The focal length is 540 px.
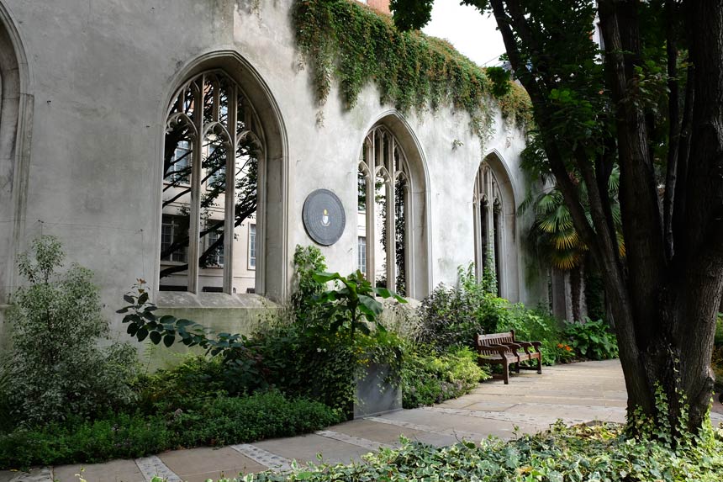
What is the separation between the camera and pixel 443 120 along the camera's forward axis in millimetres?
12258

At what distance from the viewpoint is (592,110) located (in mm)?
3723

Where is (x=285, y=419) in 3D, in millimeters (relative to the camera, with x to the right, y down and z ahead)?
(-707, 1657, 4980)

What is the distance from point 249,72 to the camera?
8438 mm

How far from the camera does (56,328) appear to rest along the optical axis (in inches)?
191

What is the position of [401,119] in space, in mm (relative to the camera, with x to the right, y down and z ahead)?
(828, -2528, 11109)

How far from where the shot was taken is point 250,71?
27.6ft

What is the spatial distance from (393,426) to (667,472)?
2816 mm

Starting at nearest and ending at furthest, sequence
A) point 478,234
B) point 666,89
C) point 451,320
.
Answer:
1. point 666,89
2. point 451,320
3. point 478,234

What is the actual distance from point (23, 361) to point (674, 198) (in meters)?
5.57

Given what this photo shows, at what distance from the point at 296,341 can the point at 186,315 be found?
1899 mm

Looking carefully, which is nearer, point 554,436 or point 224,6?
point 554,436

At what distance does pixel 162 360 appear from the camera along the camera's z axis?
7043 millimetres

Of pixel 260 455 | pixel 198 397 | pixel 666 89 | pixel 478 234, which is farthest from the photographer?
pixel 478 234

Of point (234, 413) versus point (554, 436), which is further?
point (234, 413)

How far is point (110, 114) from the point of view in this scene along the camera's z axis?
688 cm

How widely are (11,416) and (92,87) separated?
13.3 feet

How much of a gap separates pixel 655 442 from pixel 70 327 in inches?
190

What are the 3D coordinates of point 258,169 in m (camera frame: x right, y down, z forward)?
(-1.73, -1.20, 9.01)

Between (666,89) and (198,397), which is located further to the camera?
(198,397)

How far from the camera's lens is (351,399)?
18.6 ft

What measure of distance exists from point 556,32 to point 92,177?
216 inches

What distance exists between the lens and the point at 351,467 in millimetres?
2924
